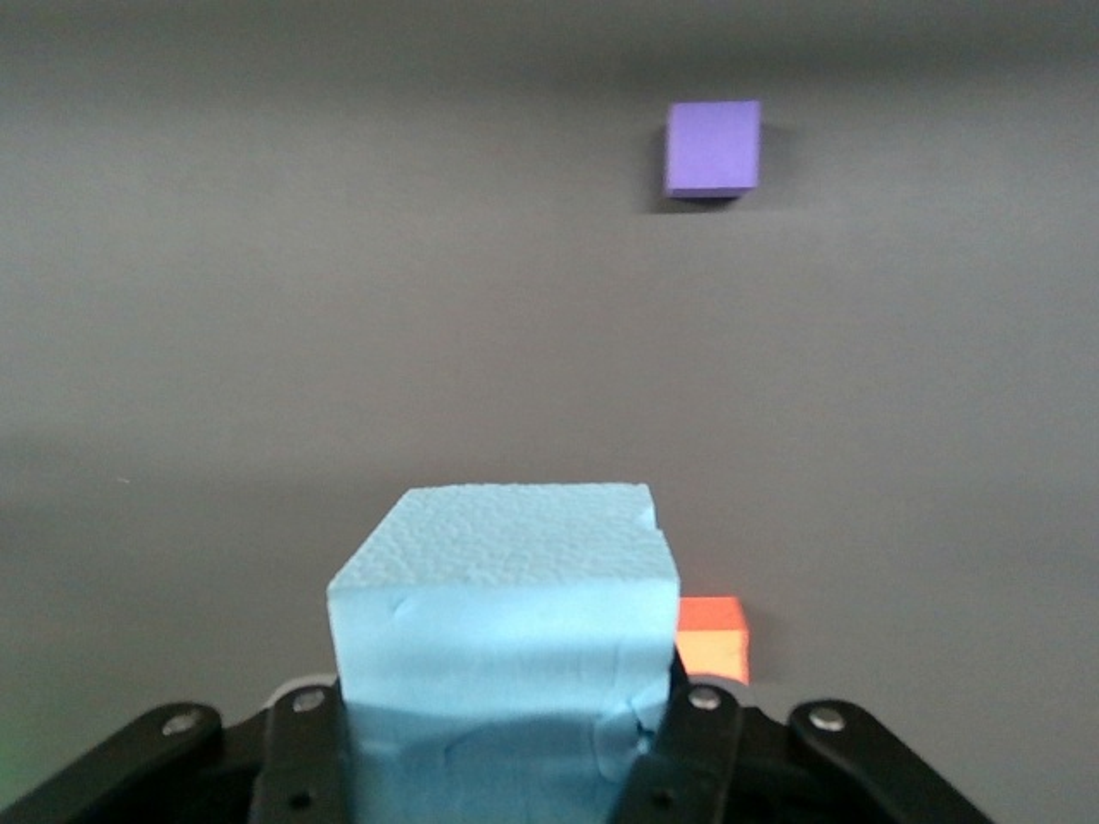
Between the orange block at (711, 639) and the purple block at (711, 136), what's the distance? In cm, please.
Roughly 39.3 centimeters.

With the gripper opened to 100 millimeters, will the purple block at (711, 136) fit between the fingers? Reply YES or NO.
YES

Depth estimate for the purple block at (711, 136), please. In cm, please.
Roughly 47.4 centimeters.

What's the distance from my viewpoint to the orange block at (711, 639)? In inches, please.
That's 21.6 inches.

